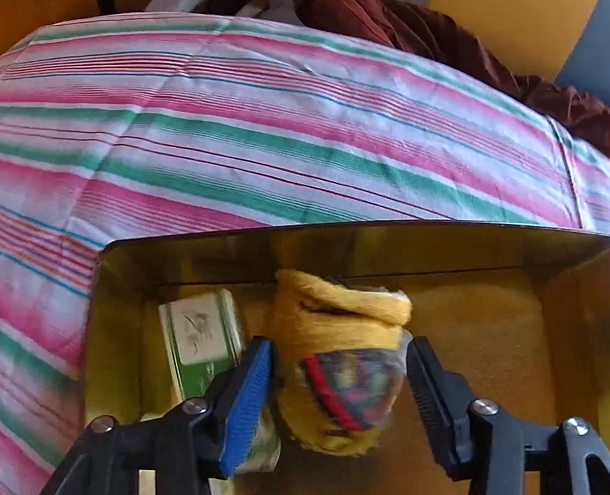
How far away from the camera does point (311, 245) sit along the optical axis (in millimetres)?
129

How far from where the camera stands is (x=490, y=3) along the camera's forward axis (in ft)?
1.604

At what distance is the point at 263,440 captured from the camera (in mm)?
104

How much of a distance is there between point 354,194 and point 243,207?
0.064m

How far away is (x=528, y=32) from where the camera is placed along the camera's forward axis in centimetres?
50.4

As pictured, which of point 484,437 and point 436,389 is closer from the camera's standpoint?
point 484,437

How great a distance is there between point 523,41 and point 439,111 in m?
0.636

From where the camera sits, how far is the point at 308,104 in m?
0.214

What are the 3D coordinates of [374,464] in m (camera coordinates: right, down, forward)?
(0.030, 0.102, 0.126)

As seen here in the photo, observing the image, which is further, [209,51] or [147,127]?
[209,51]

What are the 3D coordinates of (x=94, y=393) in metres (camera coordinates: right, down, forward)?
(-0.079, 0.052, 0.093)

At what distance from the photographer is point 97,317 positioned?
4.04 inches

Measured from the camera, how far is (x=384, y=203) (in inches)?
7.26

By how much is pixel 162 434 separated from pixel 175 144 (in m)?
0.178

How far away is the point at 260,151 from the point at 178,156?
53 millimetres

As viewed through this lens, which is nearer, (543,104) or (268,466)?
(268,466)

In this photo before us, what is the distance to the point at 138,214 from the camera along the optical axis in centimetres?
17.3

